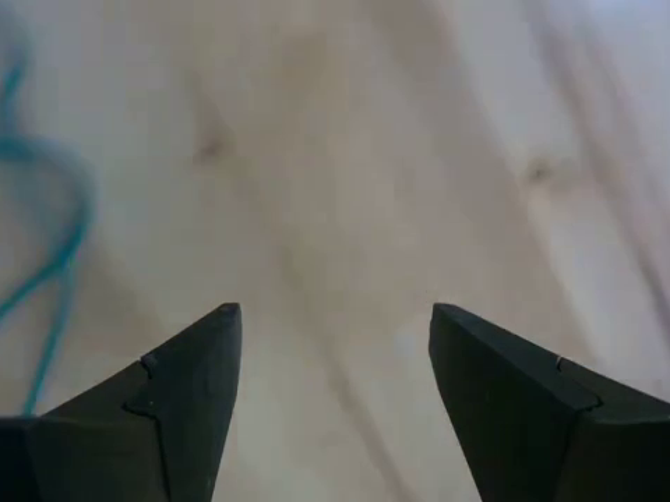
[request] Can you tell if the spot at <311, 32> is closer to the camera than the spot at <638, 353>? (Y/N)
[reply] Y
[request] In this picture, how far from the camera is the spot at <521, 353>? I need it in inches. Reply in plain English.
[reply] Somewhere near 3.2 in.
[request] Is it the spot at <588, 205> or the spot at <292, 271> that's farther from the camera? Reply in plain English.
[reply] The spot at <588, 205> is farther.
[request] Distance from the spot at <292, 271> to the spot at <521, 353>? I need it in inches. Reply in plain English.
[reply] Around 3.2 in, point to point.
